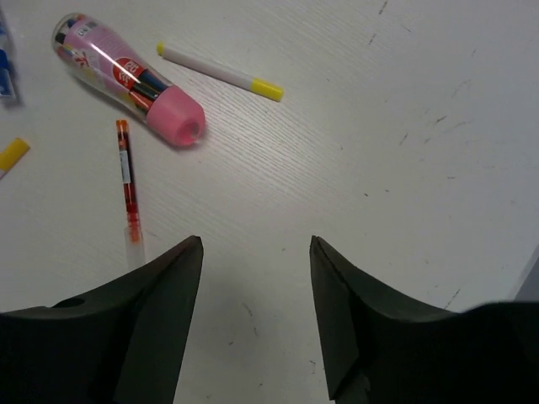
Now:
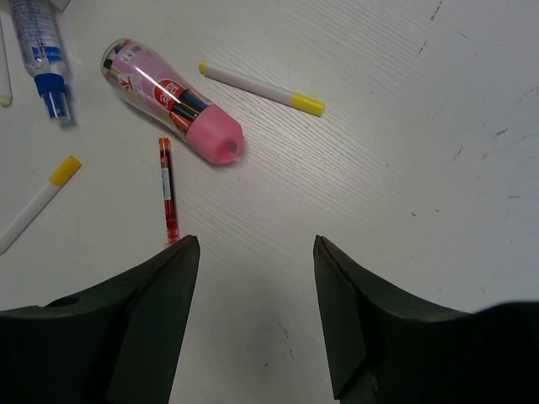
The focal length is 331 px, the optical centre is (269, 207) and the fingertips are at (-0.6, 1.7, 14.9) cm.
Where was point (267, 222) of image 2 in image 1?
[229, 204]
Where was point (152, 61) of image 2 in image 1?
[109, 39]
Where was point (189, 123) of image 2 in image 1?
[149, 103]
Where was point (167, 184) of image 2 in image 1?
[126, 168]
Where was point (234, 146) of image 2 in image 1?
[196, 127]
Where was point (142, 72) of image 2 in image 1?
[98, 49]
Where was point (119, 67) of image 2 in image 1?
[72, 42]
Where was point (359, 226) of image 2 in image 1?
[316, 206]
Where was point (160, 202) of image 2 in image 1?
[118, 185]
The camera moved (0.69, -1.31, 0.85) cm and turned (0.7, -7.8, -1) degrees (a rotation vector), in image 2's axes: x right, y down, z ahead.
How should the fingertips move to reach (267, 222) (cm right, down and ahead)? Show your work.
In image 1: (229, 204)
Lens distortion: small
With the camera's turn undone = (229, 204) rotated by (-0.7, 7.8, 1) degrees = (274, 208)
Parallax in y = 208 − 222 = -14 px
Pixels from centre = 208 − 207 = 1 px
Depth = (focal length × move down − pixels from centre × move ahead) ÷ parallax = (331 × (-1.31) − 1 × 0.85) ÷ (-14) = (-433.61 − 0.85) ÷ (-14) = -434.46 ÷ (-14) = 31.0 cm
Right of the camera = (x − centre x) × depth ÷ focal length = (267 − 269) × 31.0 ÷ 331 = -0.2 cm
Down from the camera = (y − centre y) × depth ÷ focal length = (222 − 207) × 31.0 ÷ 331 = 1.4 cm
From the fingertips = (right, down, depth) − fingertips = (-0.2, 1.4, 31.0) − (-0.6, 1.7, 14.9) = (0.4, -0.3, 16.1) cm
Between the fingers? no
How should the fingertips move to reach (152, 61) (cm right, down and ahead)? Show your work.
In image 1: (109, 39)
Lens distortion: small, but the point shifts too little to triangulate reliably
Estimated depth ≈ 27.6 cm
Right of the camera = (x − centre x) × depth ÷ focal length = (152 − 269) × 27.6 ÷ 331 = -9.8 cm
Down from the camera = (y − centre y) × depth ÷ focal length = (61 − 207) × 27.6 ÷ 331 = -12.2 cm
From the fingertips = (right, down, depth) − fingertips = (-9.8, -12.2, 27.6) − (-0.6, 1.7, 14.9) = (-9.2, -13.9, 12.7) cm
Between the fingers? no
